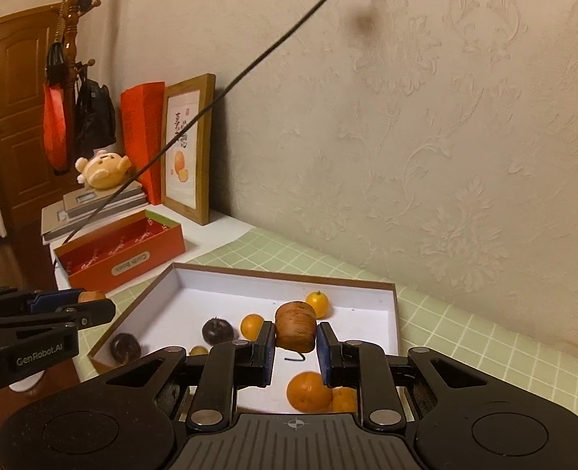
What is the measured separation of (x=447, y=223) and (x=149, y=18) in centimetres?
110.3

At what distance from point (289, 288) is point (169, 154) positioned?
22.33 inches

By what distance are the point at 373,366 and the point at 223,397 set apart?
4.2 cm

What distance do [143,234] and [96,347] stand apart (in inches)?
16.16

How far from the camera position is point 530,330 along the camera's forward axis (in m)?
0.323

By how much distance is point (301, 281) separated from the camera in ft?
1.336

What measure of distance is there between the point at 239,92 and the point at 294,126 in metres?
0.174

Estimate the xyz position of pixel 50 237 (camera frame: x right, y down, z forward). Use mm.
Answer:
(-678, -5, 676)

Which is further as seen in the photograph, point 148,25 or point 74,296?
point 148,25

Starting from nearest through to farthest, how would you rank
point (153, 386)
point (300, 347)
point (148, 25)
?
point (153, 386) < point (300, 347) < point (148, 25)

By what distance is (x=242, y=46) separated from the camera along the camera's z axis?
545 millimetres

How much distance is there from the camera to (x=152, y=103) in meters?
0.753

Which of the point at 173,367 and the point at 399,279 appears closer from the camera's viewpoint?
the point at 173,367

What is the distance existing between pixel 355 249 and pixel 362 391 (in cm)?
46.7

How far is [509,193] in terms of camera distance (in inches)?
12.25

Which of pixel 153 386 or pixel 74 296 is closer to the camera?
pixel 153 386

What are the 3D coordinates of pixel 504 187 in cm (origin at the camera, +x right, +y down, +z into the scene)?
(27.1, -6.5, 31.5)

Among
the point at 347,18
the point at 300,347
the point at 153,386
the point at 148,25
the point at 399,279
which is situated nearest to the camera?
the point at 153,386

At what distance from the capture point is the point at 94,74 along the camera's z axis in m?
1.404

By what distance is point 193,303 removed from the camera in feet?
1.404

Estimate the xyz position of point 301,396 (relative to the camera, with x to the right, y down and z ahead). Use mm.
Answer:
(11, 144, 247)

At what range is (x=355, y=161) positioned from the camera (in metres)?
0.467

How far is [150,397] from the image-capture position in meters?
0.059
